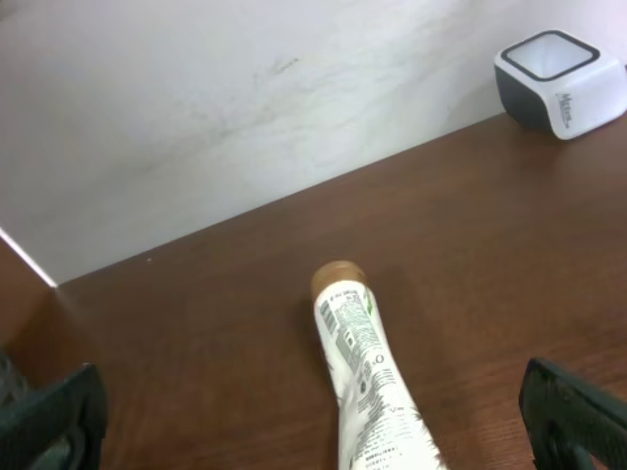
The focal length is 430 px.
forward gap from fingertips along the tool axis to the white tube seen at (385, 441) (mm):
76
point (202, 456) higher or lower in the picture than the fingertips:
lower
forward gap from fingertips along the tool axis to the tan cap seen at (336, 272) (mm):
216
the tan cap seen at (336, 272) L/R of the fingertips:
right
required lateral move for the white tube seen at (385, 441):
right
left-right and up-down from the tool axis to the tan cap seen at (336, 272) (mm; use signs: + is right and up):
(15, -100)
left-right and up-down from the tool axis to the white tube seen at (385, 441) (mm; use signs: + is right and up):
(36, -116)
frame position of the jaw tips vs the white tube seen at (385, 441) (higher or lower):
higher
